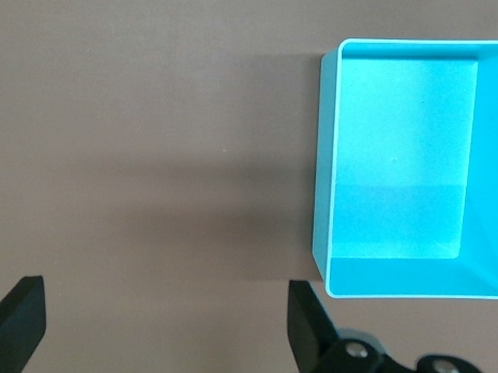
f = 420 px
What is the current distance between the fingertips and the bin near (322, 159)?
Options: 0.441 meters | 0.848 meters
0.441 meters
